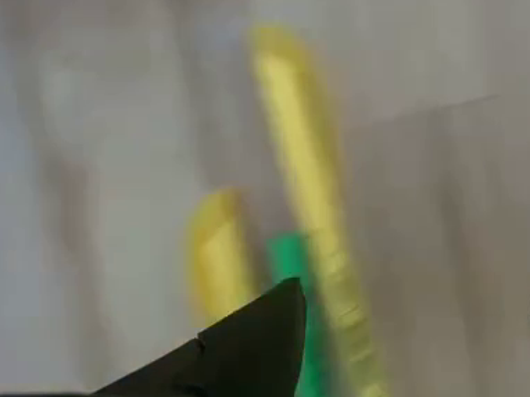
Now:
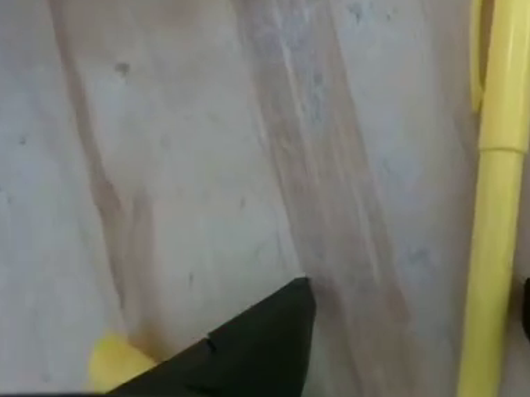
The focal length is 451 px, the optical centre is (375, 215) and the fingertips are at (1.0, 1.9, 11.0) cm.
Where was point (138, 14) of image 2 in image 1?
[84, 12]
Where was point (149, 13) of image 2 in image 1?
[93, 12]
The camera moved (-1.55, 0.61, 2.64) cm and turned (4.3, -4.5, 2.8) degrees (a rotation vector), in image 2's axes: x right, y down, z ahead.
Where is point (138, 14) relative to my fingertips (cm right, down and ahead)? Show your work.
Same point in image 1: (84, 12)
Lens distortion: small
Corrected for the turn = (84, 12) rotated by (-4.3, 4.5, -2.8) degrees = (131, 72)
Shift in y = 72 − 14 = 58 px
Pixels from centre = 72 − 215 = -143 px
Depth = (focal length × move down − pixels from centre × move ahead) ÷ shift = (451 × 0.61 − (-143) × 2.64) ÷ 58 = (275.11 − (-377.52)) ÷ 58 = 652.63 ÷ 58 = 11.3 cm
Right of the camera = (x − centre x) × depth ÷ focal length = (138 − 375) × 11.3 ÷ 451 = -5.9 cm
Down from the camera = (y − centre y) × depth ÷ focal length = (14 − 215) × 11.3 ÷ 451 = -5.0 cm
Offset = (right, down, depth) − fingertips = (-5.9, -5.0, 11.3) − (1.0, 1.9, 11.0) = (-6.9, -6.9, 0.3) cm
Would the fingertips close on that exact spot? no
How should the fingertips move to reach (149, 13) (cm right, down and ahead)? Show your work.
Same point in image 1: (93, 12)
Lens distortion: small
Corrected for the turn = (93, 12) rotated by (-4.3, 4.5, -2.8) degrees = (139, 71)
Shift in y = 71 − 13 = 58 px
Pixels from centre = 71 − 215 = -144 px
Depth = (focal length × move down − pixels from centre × move ahead) ÷ shift = (451 × 0.61 − (-144) × 2.64) ÷ 58 = (275.11 − (-380.16)) ÷ 58 = 655.27 ÷ 58 = 11.3 cm
Right of the camera = (x − centre x) × depth ÷ focal length = (149 − 375) × 11.3 ÷ 451 = -5.7 cm
Down from the camera = (y − centre y) × depth ÷ focal length = (13 − 215) × 11.3 ÷ 451 = -5.1 cm
Offset = (right, down, depth) − fingertips = (-5.7, -5.1, 11.3) − (1.0, 1.9, 11.0) = (-6.7, -7.0, 0.3) cm
Would the fingertips close on that exact spot? no
